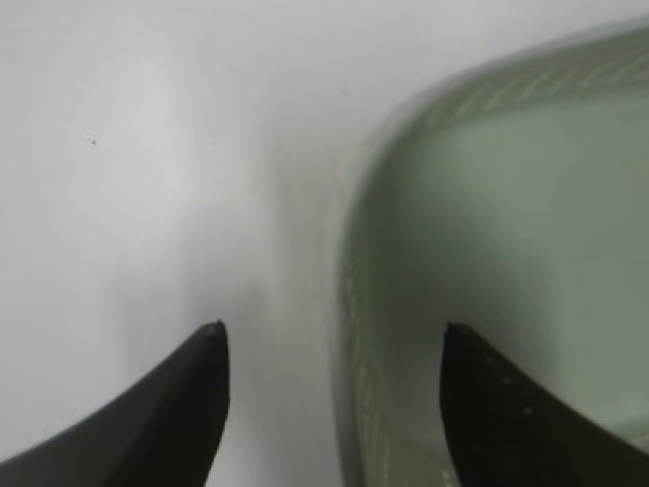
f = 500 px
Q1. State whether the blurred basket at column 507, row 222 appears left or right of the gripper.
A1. right

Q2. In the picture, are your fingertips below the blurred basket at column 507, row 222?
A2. yes

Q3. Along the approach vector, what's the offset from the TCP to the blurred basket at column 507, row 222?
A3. 1.9 in

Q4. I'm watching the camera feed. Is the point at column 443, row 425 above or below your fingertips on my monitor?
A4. below

